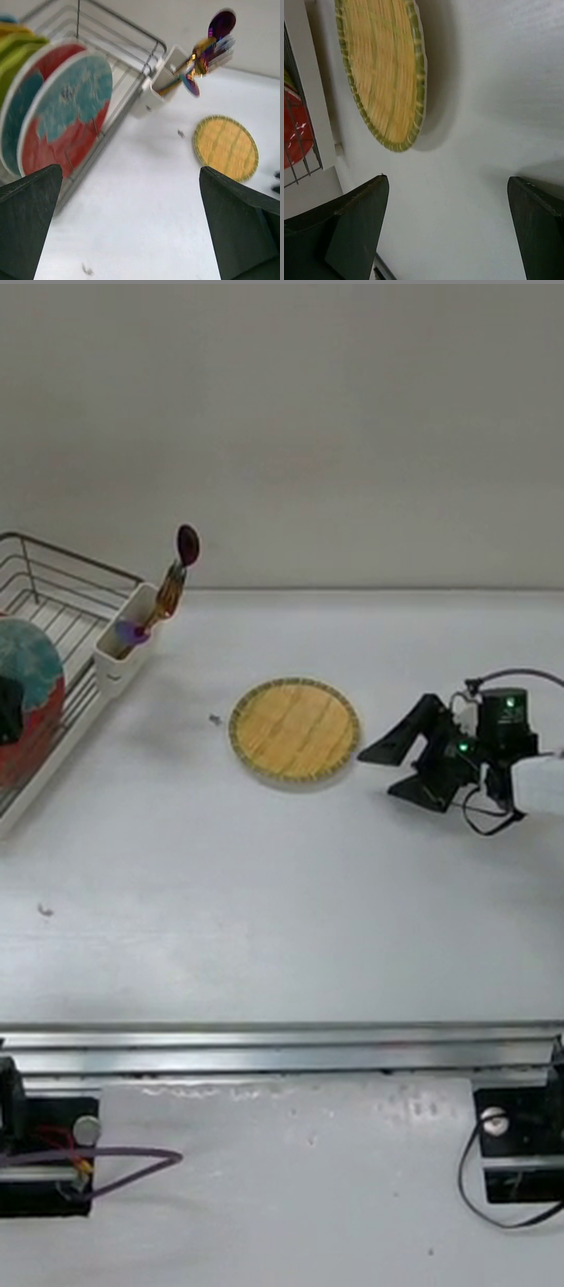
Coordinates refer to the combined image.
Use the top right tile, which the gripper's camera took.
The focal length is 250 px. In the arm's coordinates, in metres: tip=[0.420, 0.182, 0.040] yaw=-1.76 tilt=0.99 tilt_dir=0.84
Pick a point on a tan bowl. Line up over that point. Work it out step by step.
Tan bowl: at (383, 70)
Going straight down, the gripper lands at: (487, 165)
Offset right in the picture ~ -0.129 m
Offset up in the picture ~ 0.052 m
Picture right, in the arm's axes = (cos(yaw), sin(yaw)) = (cos(-1.76), sin(-1.76)) = (-0.188, -0.982)
Picture up, in the arm's axes = (-sin(yaw), cos(yaw)) = (0.982, -0.188)
Move = offset right * picture right + offset up * picture up = -0.129 * (-0.188, -0.982) + 0.052 * (0.982, -0.188) = (0.075, 0.117) m
Target = tip + move = (0.420, 0.182) + (0.075, 0.117) = (0.495, 0.299) m
Length of the move = sqrt(0.075**2 + 0.117**2) = 0.139 m
Lined up to begin with (within 0.02 m)? 0.139 >= 0.02, so no
